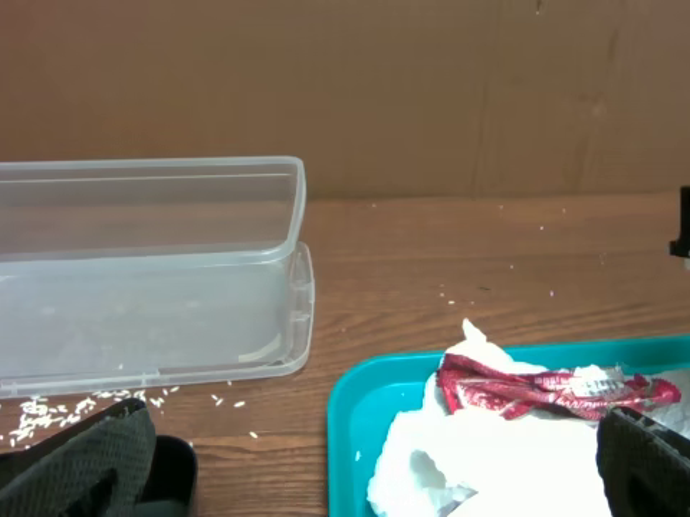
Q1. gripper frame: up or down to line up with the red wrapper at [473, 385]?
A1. down

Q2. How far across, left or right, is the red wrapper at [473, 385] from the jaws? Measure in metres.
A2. right 0.06 metres

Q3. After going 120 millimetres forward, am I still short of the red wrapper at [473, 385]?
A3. yep

